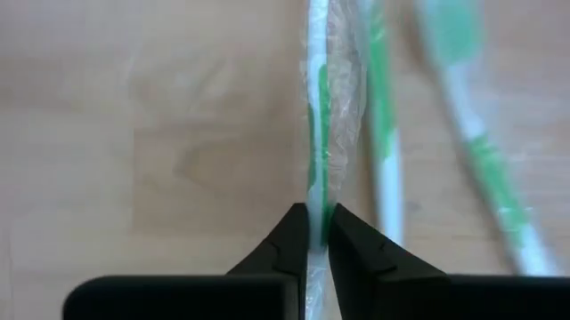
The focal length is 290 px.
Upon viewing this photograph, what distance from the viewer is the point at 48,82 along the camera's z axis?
107 mm

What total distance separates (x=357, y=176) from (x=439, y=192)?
4.3 centimetres

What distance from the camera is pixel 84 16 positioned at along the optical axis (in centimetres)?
10.4

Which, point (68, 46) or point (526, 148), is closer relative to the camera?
point (68, 46)

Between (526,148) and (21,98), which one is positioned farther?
(526,148)

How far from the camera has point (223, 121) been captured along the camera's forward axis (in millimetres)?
119

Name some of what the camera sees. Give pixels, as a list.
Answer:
- clear wrapper [318,125]

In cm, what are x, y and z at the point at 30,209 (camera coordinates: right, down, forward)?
(-10.5, 1.9, 11.6)

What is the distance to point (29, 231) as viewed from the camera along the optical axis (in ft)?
0.39

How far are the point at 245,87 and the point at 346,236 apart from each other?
2.86 inches

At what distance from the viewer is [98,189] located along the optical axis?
0.388 ft

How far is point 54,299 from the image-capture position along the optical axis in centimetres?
12.6

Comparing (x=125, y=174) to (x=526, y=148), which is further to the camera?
(x=526, y=148)

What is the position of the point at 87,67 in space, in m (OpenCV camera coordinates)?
(-0.076, -0.036, 0.108)

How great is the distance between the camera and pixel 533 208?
147 mm

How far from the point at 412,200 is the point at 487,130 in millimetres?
48

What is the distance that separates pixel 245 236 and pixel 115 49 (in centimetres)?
9.2

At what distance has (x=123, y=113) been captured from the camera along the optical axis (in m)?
0.11
